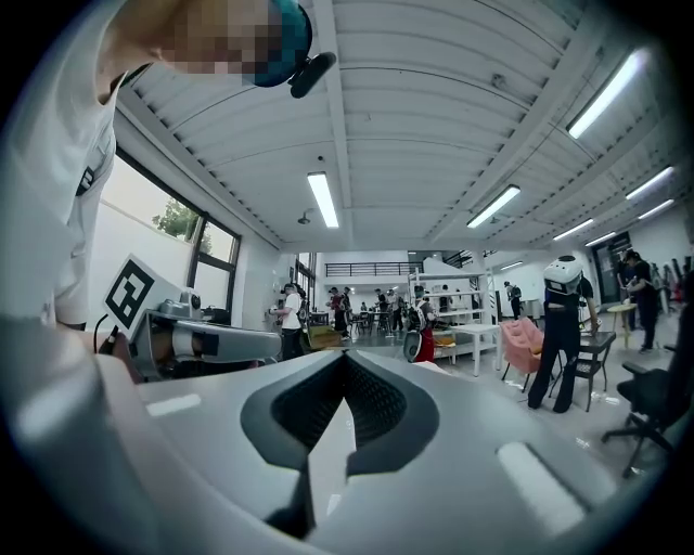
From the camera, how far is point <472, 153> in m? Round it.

1.4 meters

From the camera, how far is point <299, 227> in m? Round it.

3.4 meters

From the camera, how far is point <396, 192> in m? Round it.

2.3 meters

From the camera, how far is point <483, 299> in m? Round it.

3.3 meters

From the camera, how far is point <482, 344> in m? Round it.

3.1 meters

